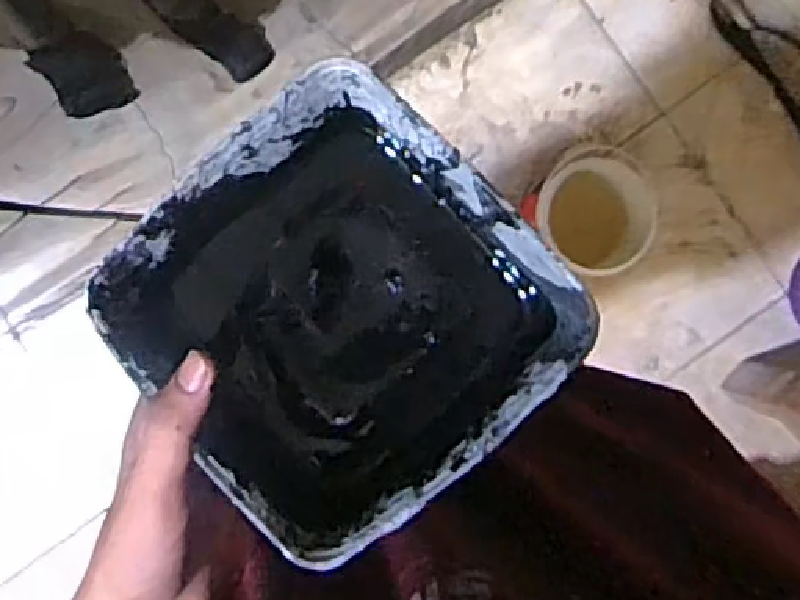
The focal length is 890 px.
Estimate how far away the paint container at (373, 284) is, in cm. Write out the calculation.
Edge pixels: (193, 164), (476, 465)
Real size ≈ 17.8 cm
Size in pixels = √((476 − 193)² + (465 − 164)²) = 413 px
Distance = focal length × real size / size in pixels = 890 × 17.8 / 413 = 38.4 cm
